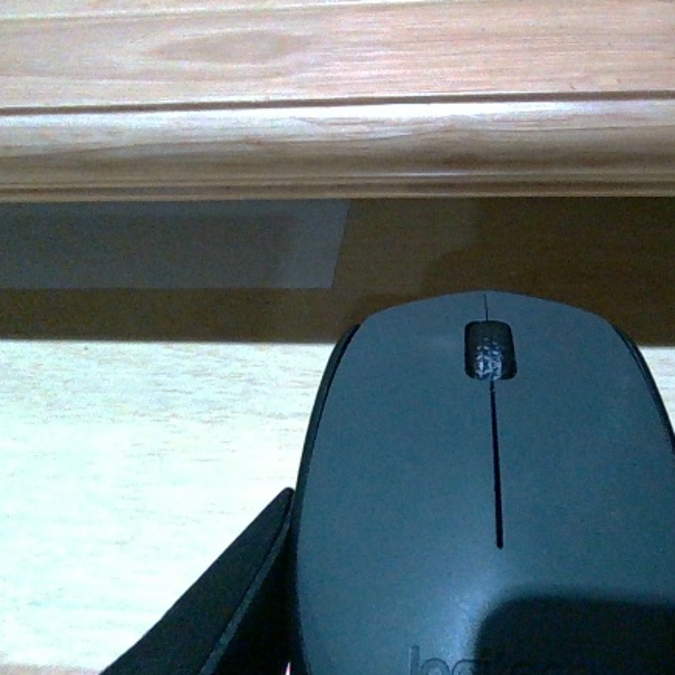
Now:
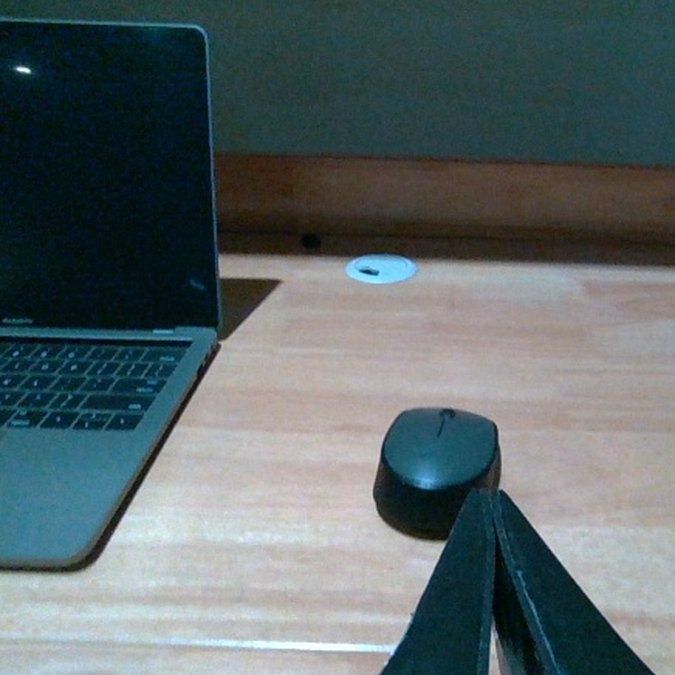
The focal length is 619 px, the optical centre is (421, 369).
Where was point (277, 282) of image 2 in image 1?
out of view
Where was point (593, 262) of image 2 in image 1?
out of view
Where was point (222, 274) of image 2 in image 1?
out of view
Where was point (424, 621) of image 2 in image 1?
on the gripper
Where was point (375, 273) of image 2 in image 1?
out of view
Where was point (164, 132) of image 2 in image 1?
out of view
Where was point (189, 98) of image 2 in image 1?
out of view
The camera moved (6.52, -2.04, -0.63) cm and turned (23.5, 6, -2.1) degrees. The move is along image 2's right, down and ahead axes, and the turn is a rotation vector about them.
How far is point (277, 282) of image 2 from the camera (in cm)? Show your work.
Same point in image 1: out of view, so can't triangulate
Depth by eye ≈ 54.3 cm
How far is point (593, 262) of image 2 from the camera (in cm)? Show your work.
Same point in image 1: out of view, so can't triangulate
Depth by eye ≈ 59.3 cm
